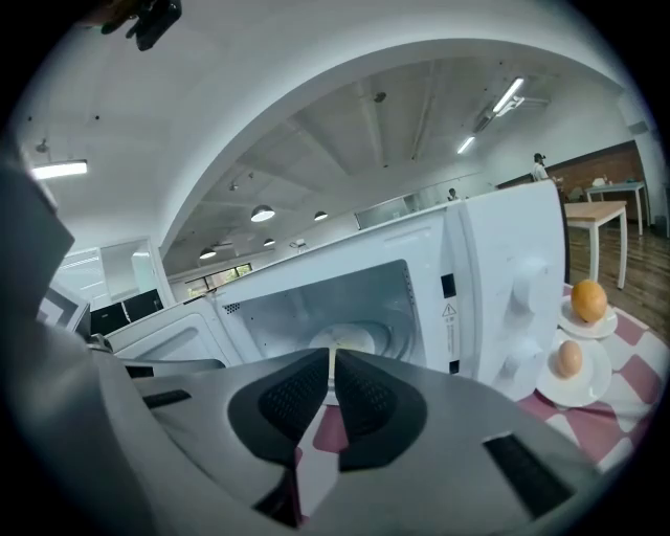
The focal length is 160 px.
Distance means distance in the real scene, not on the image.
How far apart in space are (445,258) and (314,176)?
4.959 metres

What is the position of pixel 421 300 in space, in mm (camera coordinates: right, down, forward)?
(79, 31, 132)

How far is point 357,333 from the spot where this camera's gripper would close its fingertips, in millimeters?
221

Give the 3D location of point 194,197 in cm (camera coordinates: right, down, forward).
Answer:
(-161.5, -80.7, 138.1)

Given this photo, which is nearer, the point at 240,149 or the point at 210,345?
the point at 210,345

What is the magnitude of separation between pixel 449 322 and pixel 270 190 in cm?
483.3

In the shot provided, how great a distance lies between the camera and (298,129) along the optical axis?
91.41 inches

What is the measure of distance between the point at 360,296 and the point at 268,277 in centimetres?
29.1

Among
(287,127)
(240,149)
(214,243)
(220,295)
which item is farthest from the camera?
(214,243)

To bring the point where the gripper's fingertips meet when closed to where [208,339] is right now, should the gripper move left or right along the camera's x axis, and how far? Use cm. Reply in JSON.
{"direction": "left", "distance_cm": 18.6}

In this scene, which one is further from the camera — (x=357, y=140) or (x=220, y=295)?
(x=357, y=140)

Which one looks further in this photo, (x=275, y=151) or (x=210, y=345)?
(x=275, y=151)

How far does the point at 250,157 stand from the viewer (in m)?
2.554

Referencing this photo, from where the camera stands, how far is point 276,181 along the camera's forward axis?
3.721 metres

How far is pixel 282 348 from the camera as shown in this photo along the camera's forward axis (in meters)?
0.332

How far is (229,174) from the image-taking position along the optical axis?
8.751ft

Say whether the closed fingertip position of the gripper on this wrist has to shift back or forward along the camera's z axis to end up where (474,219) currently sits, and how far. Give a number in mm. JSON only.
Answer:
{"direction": "back", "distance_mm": 26}

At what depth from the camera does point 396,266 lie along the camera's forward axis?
370 mm

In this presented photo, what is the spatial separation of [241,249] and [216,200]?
2337 mm

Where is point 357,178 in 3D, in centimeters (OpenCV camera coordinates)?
(82.0, -310.4, 507.4)

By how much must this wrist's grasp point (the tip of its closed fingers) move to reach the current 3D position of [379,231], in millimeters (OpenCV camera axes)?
(46, -83, 23)

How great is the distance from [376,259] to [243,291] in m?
0.174

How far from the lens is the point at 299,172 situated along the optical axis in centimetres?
379.2

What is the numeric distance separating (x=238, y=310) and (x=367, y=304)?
1.017ft

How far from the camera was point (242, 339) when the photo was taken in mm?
240

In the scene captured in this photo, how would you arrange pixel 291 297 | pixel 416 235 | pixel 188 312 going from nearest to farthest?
pixel 416 235 → pixel 188 312 → pixel 291 297

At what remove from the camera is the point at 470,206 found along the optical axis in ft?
0.265
